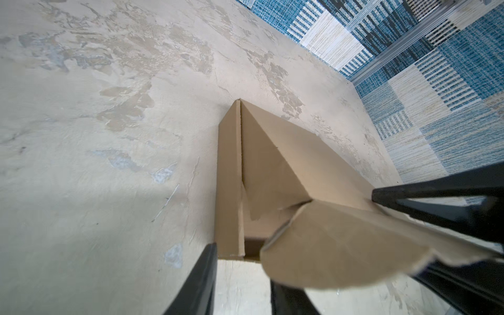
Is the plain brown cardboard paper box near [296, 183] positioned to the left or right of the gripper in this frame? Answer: right
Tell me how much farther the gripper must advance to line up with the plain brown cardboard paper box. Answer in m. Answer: 0.029 metres
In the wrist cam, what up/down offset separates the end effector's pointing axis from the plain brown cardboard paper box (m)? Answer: 0.022 metres up
